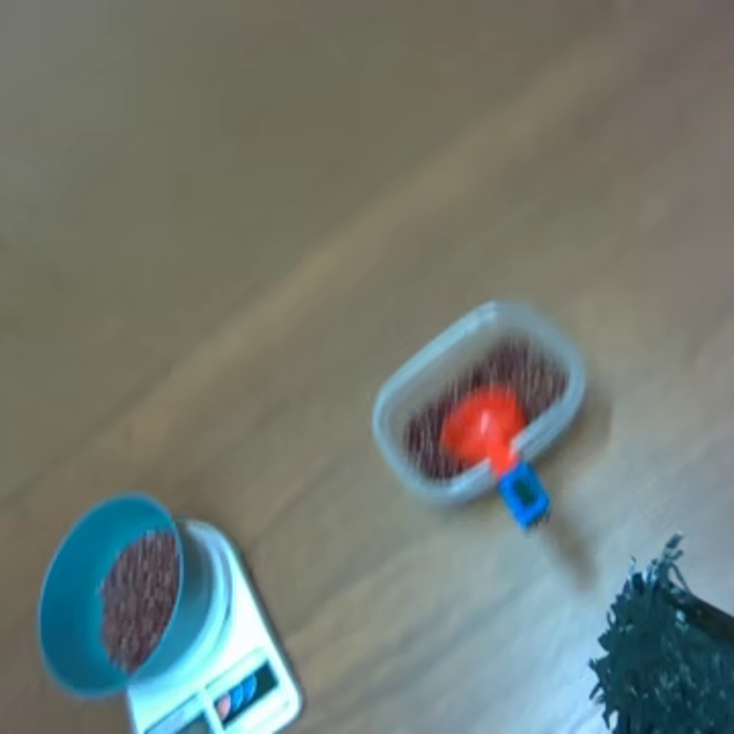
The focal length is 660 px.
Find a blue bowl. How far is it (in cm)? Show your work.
Position in the image: (131, 516)
Edges: (45, 667), (186, 535)
Apparent size = sqrt((186 - 45)^2 + (667 - 535)^2) = 193 px
Actual size ≈ 16.9 cm
Distance = focal length * actual size / apparent size = 660 * 16.9 / 193 = 57.8 cm
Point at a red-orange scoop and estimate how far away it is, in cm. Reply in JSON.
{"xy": [486, 425], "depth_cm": 50.5}
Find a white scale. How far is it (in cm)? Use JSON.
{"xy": [227, 692], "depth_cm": 55.7}
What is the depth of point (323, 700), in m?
0.53
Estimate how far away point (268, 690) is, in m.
0.54
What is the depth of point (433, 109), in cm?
71.8
